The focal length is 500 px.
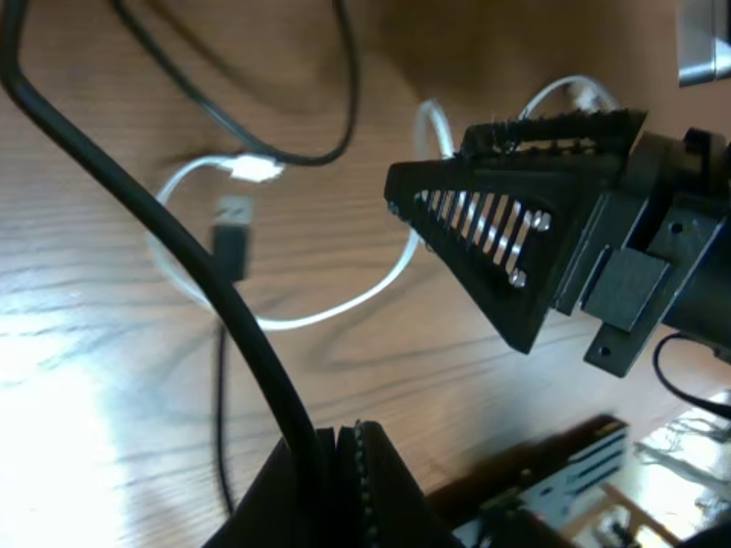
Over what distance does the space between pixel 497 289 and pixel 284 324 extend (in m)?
0.149

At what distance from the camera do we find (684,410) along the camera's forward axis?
674 millimetres

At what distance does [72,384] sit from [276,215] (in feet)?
0.422

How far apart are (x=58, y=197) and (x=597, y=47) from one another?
38.1 centimetres

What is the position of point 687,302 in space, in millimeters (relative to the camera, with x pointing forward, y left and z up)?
(164, -103, -9)

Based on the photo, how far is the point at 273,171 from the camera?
255 millimetres

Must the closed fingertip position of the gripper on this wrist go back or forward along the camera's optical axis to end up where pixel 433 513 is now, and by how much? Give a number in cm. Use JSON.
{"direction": "back", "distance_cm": 3.2}

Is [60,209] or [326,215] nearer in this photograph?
[60,209]

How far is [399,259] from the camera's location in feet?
1.050

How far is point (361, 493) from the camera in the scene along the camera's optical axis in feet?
0.232

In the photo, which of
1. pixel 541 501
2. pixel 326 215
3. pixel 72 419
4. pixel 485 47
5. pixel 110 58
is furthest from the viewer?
pixel 541 501

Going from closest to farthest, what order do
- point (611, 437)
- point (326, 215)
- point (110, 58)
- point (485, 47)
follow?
point (110, 58)
point (326, 215)
point (485, 47)
point (611, 437)

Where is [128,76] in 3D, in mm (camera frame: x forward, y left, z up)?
(205, 102, 85)

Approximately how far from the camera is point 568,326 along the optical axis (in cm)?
45.6

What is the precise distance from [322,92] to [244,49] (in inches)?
1.82

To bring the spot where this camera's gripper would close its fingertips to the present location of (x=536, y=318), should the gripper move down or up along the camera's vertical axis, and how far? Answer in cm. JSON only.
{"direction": "up", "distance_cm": 2.0}

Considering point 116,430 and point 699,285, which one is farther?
point 116,430

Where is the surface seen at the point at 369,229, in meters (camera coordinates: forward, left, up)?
(0.300, -0.002, 0.027)

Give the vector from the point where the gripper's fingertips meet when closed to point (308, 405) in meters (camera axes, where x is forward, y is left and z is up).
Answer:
(0.213, 0.029, -0.048)

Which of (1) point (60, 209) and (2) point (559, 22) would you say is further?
(2) point (559, 22)

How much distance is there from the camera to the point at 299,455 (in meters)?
0.077

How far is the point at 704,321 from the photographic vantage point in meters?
0.165

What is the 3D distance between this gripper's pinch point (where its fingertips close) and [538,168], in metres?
0.101

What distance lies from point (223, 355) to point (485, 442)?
0.862 feet

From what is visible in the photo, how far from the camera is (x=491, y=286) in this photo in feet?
0.549

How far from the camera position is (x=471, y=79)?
31.7 cm
